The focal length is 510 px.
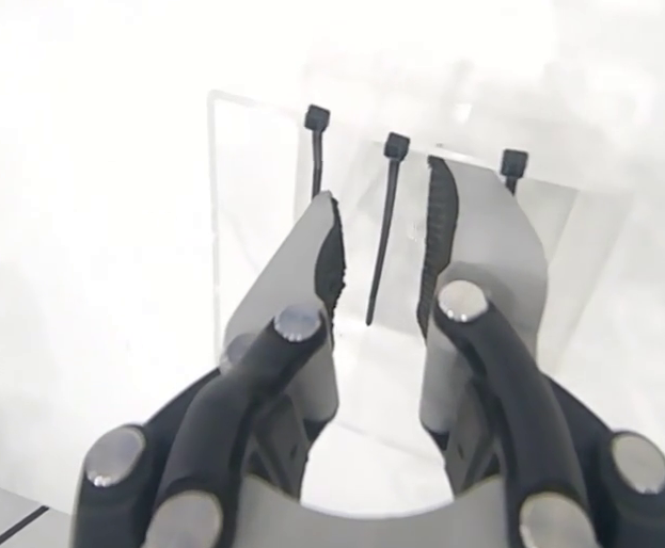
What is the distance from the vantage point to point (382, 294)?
172 millimetres

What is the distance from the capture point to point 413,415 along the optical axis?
7.86 inches

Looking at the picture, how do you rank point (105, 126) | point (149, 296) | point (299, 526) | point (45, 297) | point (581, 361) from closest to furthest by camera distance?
point (299, 526) < point (581, 361) < point (105, 126) < point (149, 296) < point (45, 297)

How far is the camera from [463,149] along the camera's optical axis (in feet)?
0.43

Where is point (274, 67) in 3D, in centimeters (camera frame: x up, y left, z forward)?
(6.3, 1.6, 14.0)

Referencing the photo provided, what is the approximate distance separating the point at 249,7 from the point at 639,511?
0.14 m

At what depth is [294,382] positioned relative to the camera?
73 mm

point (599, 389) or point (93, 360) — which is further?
point (93, 360)

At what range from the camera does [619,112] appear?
0.11 m

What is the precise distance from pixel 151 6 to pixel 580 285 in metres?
0.16

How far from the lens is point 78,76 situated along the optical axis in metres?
0.17

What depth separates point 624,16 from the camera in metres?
0.10

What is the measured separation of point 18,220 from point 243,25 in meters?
0.16

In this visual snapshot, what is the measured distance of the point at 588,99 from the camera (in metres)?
0.11

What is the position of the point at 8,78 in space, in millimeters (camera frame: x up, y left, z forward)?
(76, 121, 187)

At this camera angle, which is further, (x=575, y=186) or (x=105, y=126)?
(x=105, y=126)

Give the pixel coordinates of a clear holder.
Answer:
(225, 197)

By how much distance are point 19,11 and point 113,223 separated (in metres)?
0.08
